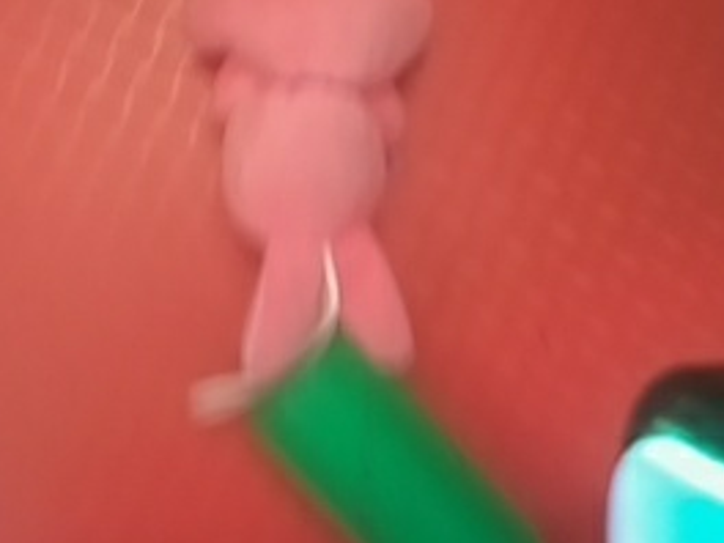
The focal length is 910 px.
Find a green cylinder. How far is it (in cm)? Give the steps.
Position in the image: (344, 426)
Edges: (355, 540), (457, 448)
Span in pixels = sqrt((457 - 355)**2 + (540 - 448)**2) = 137 px
Real span ~ 2.7 cm
Distance = focal length * real span / span in pixels = 910 * 2.7 / 137 = 17.9 cm
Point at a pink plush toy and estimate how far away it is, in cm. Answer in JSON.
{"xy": [314, 28], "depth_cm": 17.7}
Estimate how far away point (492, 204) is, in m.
0.21
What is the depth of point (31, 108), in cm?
20.8
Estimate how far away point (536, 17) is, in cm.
21.4
